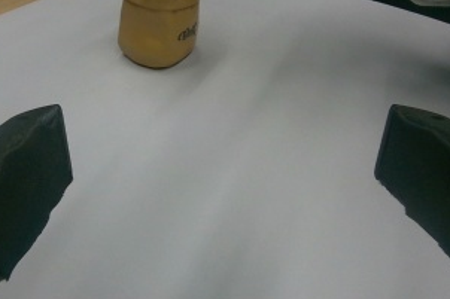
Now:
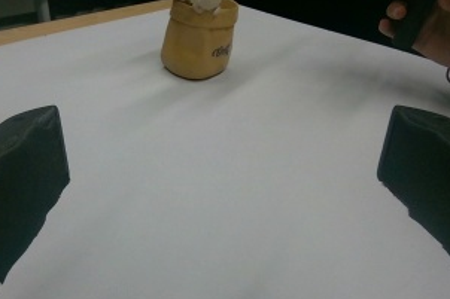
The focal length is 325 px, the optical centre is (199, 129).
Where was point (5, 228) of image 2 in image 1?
on the gripper
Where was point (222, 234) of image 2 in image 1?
[217, 272]
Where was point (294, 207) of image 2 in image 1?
[287, 223]
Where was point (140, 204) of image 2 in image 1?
[123, 250]
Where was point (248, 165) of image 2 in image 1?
[233, 176]
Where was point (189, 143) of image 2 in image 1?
[166, 157]
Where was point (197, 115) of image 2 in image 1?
[169, 116]
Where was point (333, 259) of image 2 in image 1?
[332, 282]
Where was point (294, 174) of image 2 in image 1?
[282, 180]
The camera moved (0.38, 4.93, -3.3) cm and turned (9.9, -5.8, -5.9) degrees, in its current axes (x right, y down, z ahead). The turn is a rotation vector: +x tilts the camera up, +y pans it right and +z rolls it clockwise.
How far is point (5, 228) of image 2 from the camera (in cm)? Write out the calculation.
Match in image 1: it moves with the camera, so can't triangulate
Depth ≈ 6.2 cm
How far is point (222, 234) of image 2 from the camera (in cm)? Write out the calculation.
Match in image 1: (217, 272)
Lens distortion: small
Corrected for the turn = (217, 272) rotated by (-9.9, 5.8, 5.9) degrees = (234, 350)
Shift in y = 350 - 234 = 116 px
Pixels from centre = 350 - 129 = 221 px
Depth = (focal length · move down - pixels from centre · move ahead) / shift = (325 · 4.93 - 221 · (-3.3)) / 116 = (1602.25 - (-729.3)) / 116 = 2331.55 / 116 = 20.1 cm
